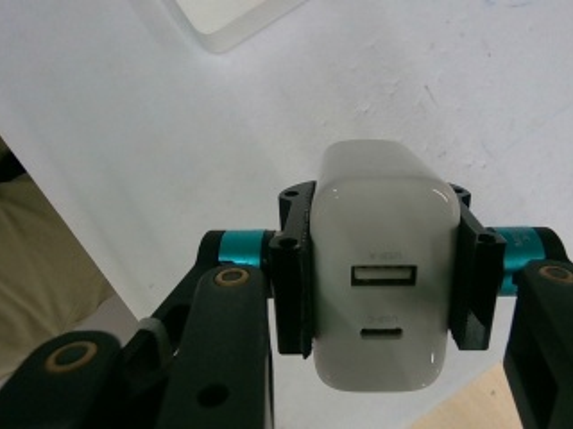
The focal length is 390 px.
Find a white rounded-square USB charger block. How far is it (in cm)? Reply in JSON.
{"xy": [384, 217], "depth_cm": 8.3}
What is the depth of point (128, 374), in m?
0.06
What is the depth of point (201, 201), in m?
0.24
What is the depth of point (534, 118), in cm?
26.2
